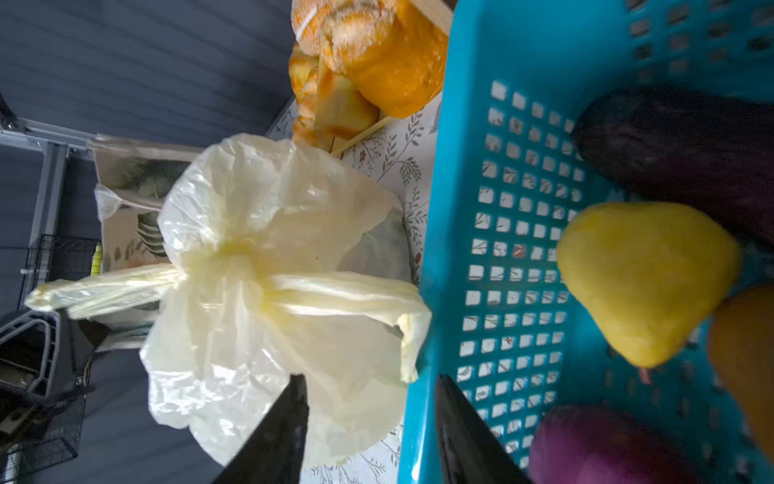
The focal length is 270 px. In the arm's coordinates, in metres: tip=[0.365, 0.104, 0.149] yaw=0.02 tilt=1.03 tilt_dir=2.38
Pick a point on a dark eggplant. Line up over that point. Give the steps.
Dark eggplant: pixel (690, 142)
Where the gripper would land: (426, 372)
Error right in the picture ≈ 0.085 m
Error up in the picture ≈ 0.082 m
Picture right, in the arm's axes = (cos(yaw), sin(yaw)) = (cos(0.02), sin(0.02)) = (1.000, 0.020)
Picture up, in the arm's axes = (-sin(yaw), cos(yaw)) = (-0.020, 1.000)
Move = error right × picture right + error up × picture up = 0.085 × (1.000, 0.020) + 0.082 × (-0.020, 1.000) = (0.083, 0.084) m
Target = tip + move = (0.365, 0.104) + (0.083, 0.084) = (0.448, 0.188) m
Distance to move = √(0.083² + 0.084²) = 0.118 m
Lined up to begin with (within 0.02 m)? 0.118 ≥ 0.02, so no
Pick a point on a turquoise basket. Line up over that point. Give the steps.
Turquoise basket: pixel (460, 167)
Where the gripper would land: (426, 372)
Error right in the picture ≈ 0.023 m
Error up in the picture ≈ 0.079 m
Picture right, in the arm's axes = (cos(yaw), sin(yaw)) = (cos(0.02), sin(0.02)) = (1.000, 0.020)
Picture up, in the arm's axes = (-sin(yaw), cos(yaw)) = (-0.020, 1.000)
Move = error right × picture right + error up × picture up = 0.023 × (1.000, 0.020) + 0.079 × (-0.020, 1.000) = (0.021, 0.079) m
Target = tip + move = (0.365, 0.104) + (0.021, 0.079) = (0.386, 0.183) m
Distance to move = √(0.021² + 0.079²) = 0.082 m
Lined up to begin with (within 0.02 m)? 0.082 ≥ 0.02, so no
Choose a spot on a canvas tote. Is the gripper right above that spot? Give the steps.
Canvas tote: pixel (134, 176)
Where the gripper would land: (426, 372)
Error right in the picture ≈ -0.320 m
Error up in the picture ≈ 0.153 m
Picture right, in the arm's axes = (cos(yaw), sin(yaw)) = (cos(0.02), sin(0.02)) = (1.000, 0.020)
Picture up, in the arm's axes = (-sin(yaw), cos(yaw)) = (-0.020, 1.000)
Move = error right × picture right + error up × picture up = -0.320 × (1.000, 0.020) + 0.153 × (-0.020, 1.000) = (-0.323, 0.147) m
Target = tip + move = (0.365, 0.104) + (-0.323, 0.147) = (0.042, 0.251) m
Distance to move = √((-0.323)² + 0.147²) = 0.355 m
Lined up (within 0.02 m)? 0.355 ≥ 0.02, so no
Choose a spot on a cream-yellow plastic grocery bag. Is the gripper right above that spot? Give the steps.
Cream-yellow plastic grocery bag: pixel (259, 234)
Where the gripper would land: (426, 372)
Error right in the picture ≈ -0.091 m
Error up in the picture ≈ 0.064 m
Picture right, in the arm's axes = (cos(yaw), sin(yaw)) = (cos(0.02), sin(0.02)) = (1.000, 0.020)
Picture up, in the arm's axes = (-sin(yaw), cos(yaw)) = (-0.020, 1.000)
Move = error right × picture right + error up × picture up = -0.091 × (1.000, 0.020) + 0.064 × (-0.020, 1.000) = (-0.092, 0.062) m
Target = tip + move = (0.365, 0.104) + (-0.092, 0.062) = (0.273, 0.166) m
Distance to move = √((-0.092)² + 0.062²) = 0.111 m
Lined up (within 0.02 m)? 0.111 ≥ 0.02, so no
